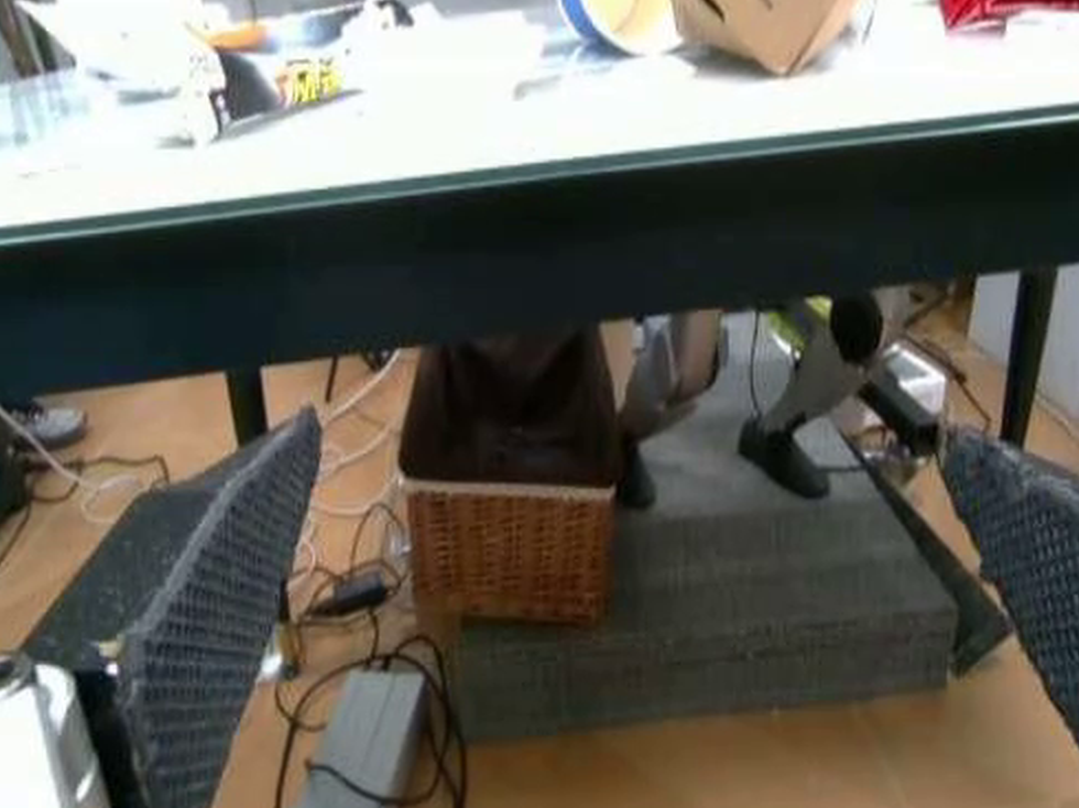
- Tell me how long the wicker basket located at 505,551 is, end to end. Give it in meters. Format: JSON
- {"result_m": 0.295}
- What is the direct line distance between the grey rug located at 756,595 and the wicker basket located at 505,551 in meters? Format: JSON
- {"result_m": 0.410}
